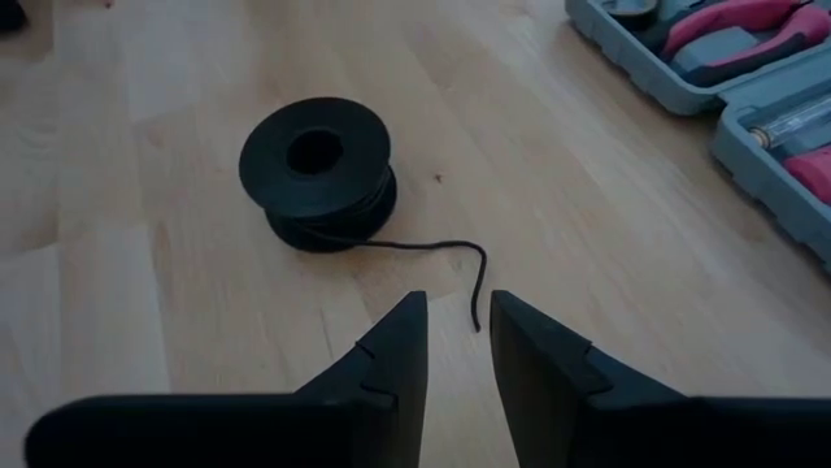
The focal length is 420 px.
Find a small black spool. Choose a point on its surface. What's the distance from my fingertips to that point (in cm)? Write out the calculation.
Where the fingertips would meet: at (461, 309), depth ~ 10.9 cm
Small black spool: at (316, 170), depth ~ 19.4 cm
Forward = object depth - fingertip depth = 19.4 - 10.9 = 8.5 cm
Right of the fingertips ~ -5.8 cm
Down from the fingertips ~ -4.9 cm
Total distance = sqrt(forward**2 + right**2 + down**2) = sqrt(8.5**2 + (-5.8)**2 + (-4.9)**2) = 11.4 cm
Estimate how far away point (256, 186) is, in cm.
17.4
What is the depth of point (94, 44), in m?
0.280
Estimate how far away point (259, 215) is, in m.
0.210
